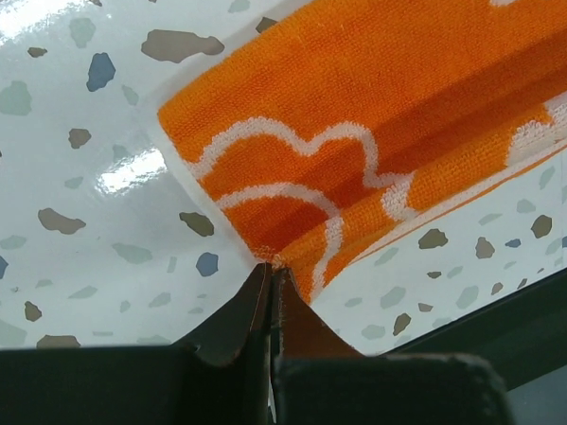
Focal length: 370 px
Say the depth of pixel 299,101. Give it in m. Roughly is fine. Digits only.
0.15
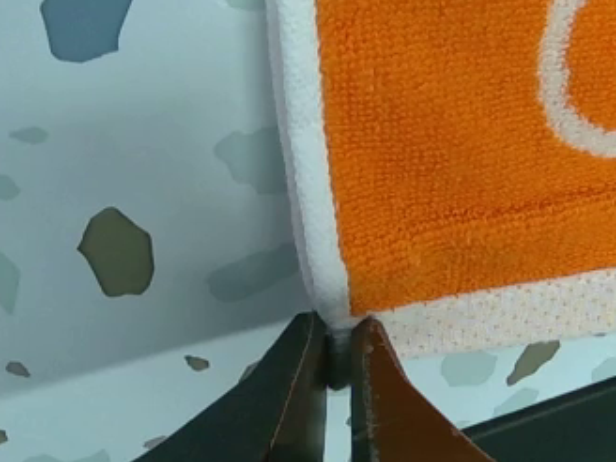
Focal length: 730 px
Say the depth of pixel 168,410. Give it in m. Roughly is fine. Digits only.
0.17
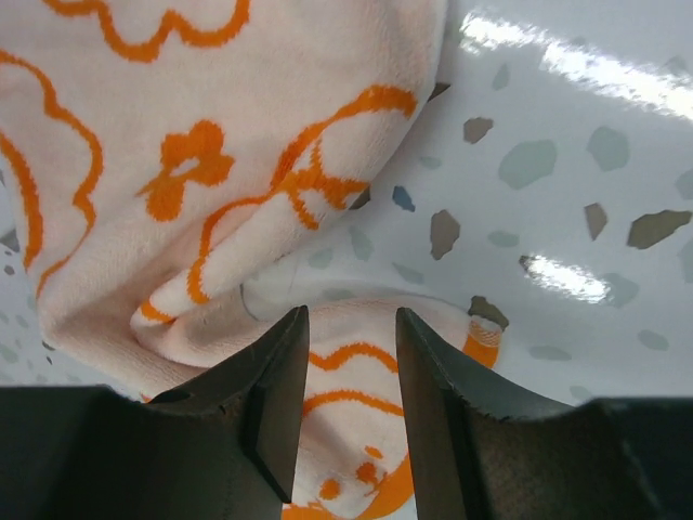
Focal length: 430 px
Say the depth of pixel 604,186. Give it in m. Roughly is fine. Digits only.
0.15
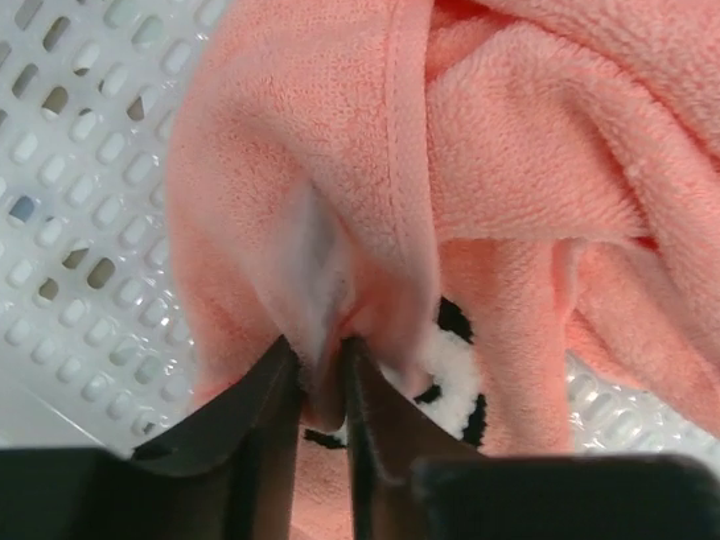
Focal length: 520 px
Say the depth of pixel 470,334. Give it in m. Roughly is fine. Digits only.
0.14
